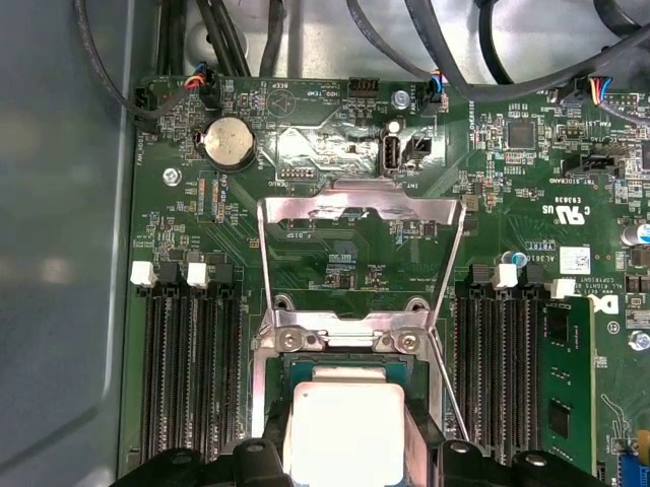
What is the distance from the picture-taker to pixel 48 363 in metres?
0.12

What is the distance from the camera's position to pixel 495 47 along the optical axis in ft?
0.61

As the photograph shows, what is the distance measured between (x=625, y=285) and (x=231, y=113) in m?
0.18

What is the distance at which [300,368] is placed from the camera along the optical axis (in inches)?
6.17

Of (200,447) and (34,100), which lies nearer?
(34,100)

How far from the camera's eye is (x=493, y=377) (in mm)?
160

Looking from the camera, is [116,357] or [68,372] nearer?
[68,372]

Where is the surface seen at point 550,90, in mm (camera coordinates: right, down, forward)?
(98, -68, 172)

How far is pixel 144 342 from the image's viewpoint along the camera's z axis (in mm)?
158

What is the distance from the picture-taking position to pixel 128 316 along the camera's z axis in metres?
0.16

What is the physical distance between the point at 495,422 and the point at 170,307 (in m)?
0.14

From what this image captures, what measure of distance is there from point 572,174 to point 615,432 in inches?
4.25

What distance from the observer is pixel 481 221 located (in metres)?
0.17

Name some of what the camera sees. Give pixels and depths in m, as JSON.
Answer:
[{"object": "cpu", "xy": [344, 431], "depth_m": 0.147}]

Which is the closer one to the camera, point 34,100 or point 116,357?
point 34,100

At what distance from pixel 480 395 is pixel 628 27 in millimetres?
159

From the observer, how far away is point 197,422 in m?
0.16

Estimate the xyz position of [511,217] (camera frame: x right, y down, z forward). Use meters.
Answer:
(0.079, -0.013, 0.168)
